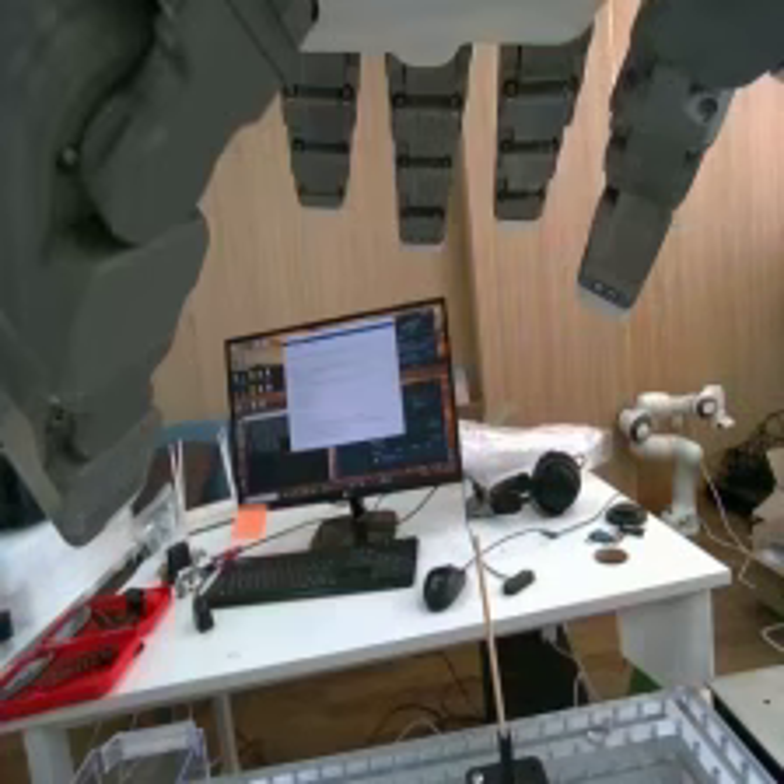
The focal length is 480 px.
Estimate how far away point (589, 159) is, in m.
2.62
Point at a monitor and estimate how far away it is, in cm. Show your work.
Pixel: (344, 404)
Opposite edges: (233, 427), (452, 405)
Apparent size = √((452 − 233)² + (427 − 405)²) = 220 px
True size ≈ 52.5 cm
Distance from the camera = focal length × true size / apparent size = 480 × 52.5 / 220 = 114.5 cm
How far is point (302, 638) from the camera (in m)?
0.80
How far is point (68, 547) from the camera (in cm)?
112.3
